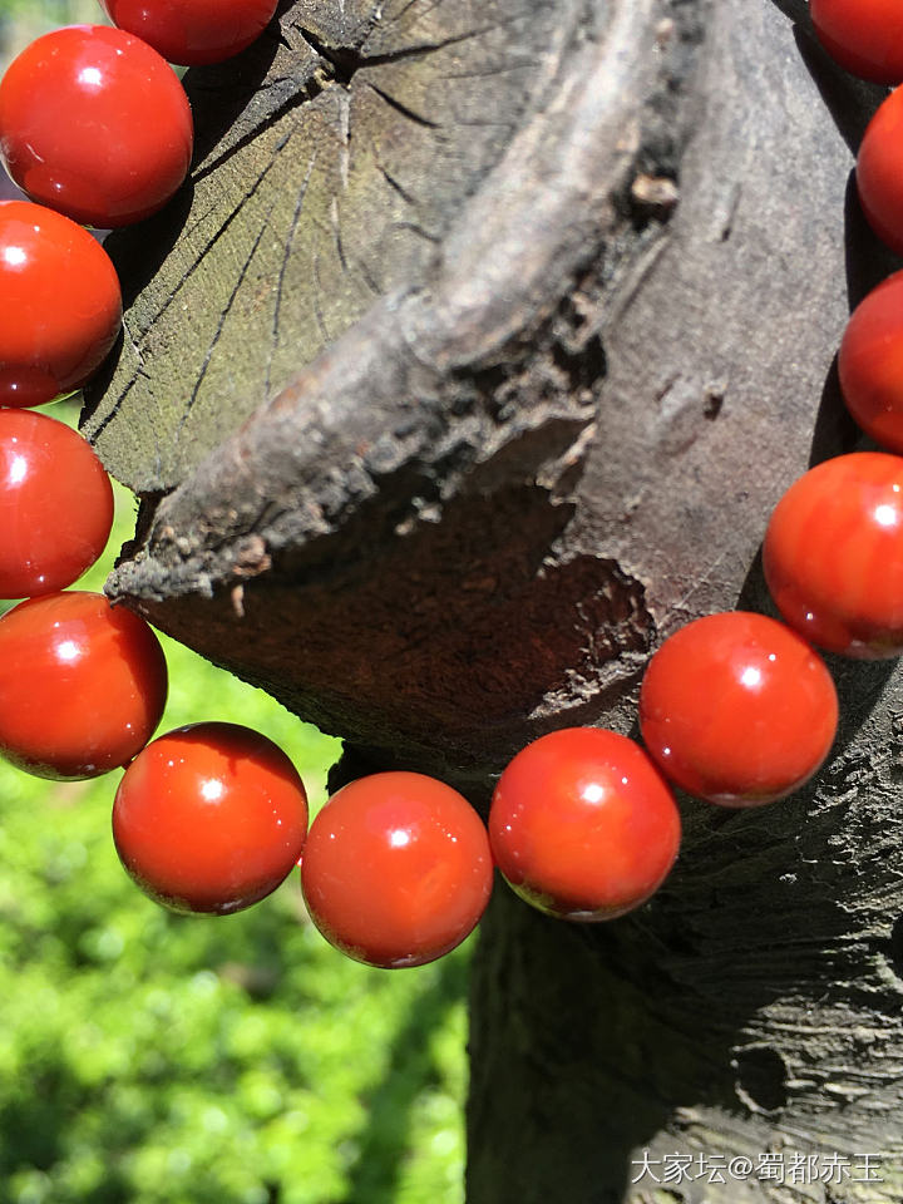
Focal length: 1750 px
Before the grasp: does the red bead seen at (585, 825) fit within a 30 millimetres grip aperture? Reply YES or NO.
YES.

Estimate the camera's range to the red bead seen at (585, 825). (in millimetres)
125 millimetres.

